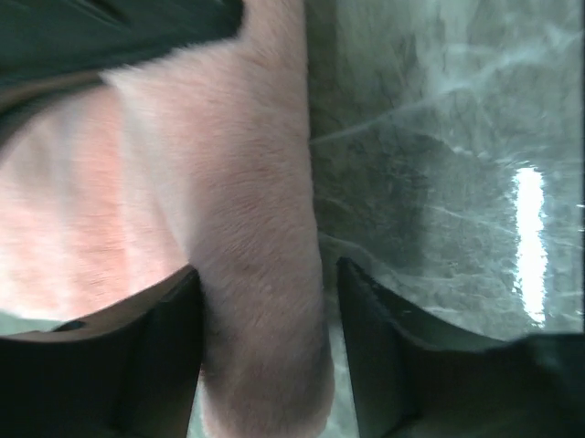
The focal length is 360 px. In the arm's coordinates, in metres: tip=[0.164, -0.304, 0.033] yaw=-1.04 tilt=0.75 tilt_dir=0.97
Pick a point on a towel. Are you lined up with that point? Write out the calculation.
Towel: pixel (167, 168)
Where the gripper would land, going straight down: (276, 263)
Offset right in the picture ≈ -0.025 m
Offset up in the picture ≈ 0.040 m
Picture right, in the arm's axes = (cos(yaw), sin(yaw)) = (cos(-1.04), sin(-1.04)) = (0.506, -0.862)
Picture up, in the arm's axes = (-sin(yaw), cos(yaw)) = (0.862, 0.506)
Move = offset right × picture right + offset up × picture up = -0.025 × (0.506, -0.862) + 0.040 × (0.862, 0.506) = (0.022, 0.042) m
Goal = tip + move = (0.164, -0.304) + (0.022, 0.042) = (0.186, -0.262) m
Distance to move = √(0.022² + 0.042²) = 0.047 m
Lined up (within 0.02 m)? 0.047 ≥ 0.02, so no
